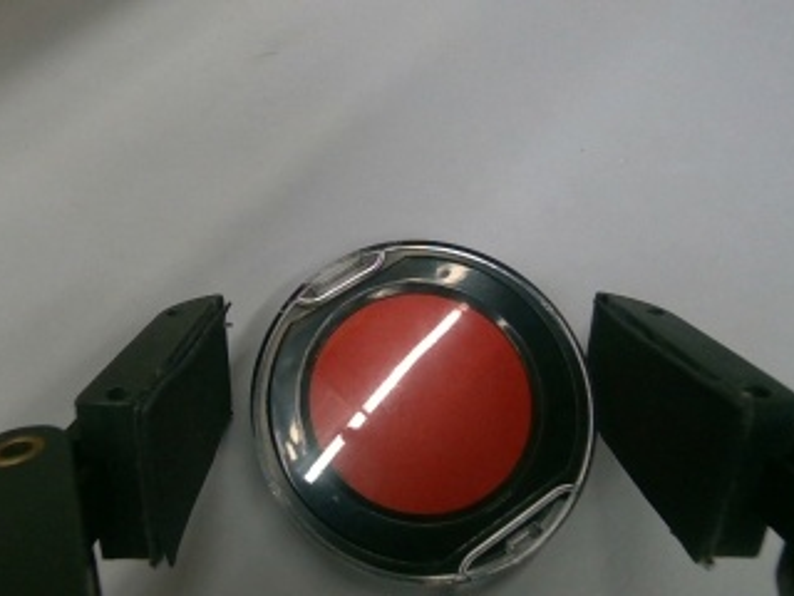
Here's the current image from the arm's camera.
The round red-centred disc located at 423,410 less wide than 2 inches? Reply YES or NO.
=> YES
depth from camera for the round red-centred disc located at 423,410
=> 96 millimetres
